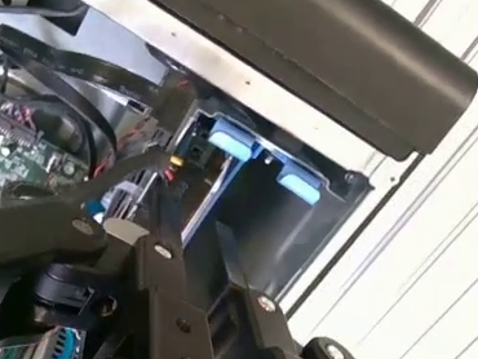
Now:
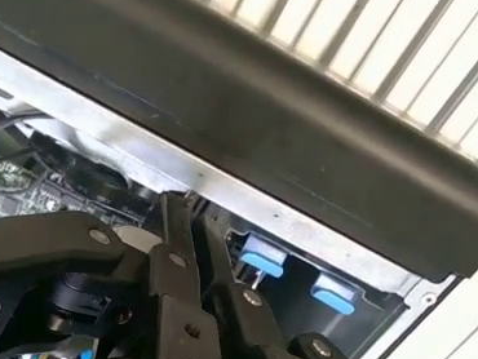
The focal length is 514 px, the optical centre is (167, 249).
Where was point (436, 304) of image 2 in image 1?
[399, 183]
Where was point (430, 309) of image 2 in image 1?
[394, 189]
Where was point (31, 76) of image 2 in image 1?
out of view
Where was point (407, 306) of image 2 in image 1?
[372, 187]
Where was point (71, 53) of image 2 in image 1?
out of view
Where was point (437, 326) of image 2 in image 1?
[379, 276]
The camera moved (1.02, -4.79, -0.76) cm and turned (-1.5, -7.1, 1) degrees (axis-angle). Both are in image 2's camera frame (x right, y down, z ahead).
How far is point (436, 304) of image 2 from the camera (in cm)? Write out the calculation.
Match in image 1: (399, 183)
Lens distortion: small
Without the rotation = (399, 183) rotated by (1.5, 7.1, -1) degrees = (480, 159)
Parallax in y = 159 - 304 = -145 px
Pixels from centre = 159 - 249 = -90 px
Depth = (focal length * move down - pixels from centre * move ahead) / parallax = (514 * (-4.79) - (-90) * (-0.76)) / (-145) = (-2462.06 - 68.4) / (-145) = -2530.46 / (-145) = 17.5 cm
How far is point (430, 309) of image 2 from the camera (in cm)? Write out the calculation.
Match in image 1: (394, 189)
Lens distortion: small
Without the rotation = (394, 189) rotated by (1.5, 7.1, -1) degrees = (475, 166)
Parallax in y = 166 - 309 = -143 px
Pixels from centre = 166 - 249 = -83 px
Depth = (focal length * move down - pixels from centre * move ahead) / parallax = (514 * (-4.79) - (-83) * (-0.76)) / (-143) = (-2462.06 - 63.08) / (-143) = -2525.14 / (-143) = 17.7 cm
